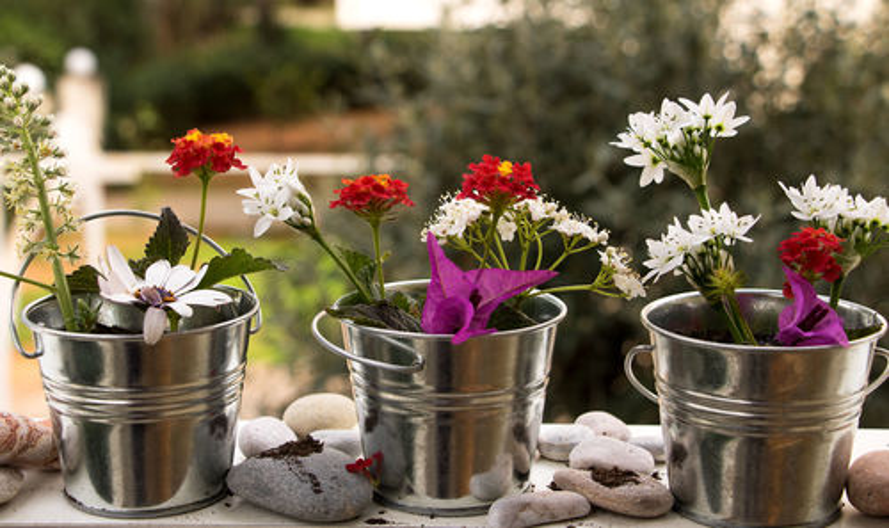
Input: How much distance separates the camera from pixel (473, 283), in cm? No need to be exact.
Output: 65 cm
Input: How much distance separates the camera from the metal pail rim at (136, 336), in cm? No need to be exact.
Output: 64 cm
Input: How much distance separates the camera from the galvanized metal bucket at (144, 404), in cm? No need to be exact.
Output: 65 cm
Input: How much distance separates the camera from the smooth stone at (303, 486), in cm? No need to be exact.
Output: 67 cm
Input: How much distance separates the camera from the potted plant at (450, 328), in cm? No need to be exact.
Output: 65 cm
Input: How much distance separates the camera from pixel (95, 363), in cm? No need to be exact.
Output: 65 cm
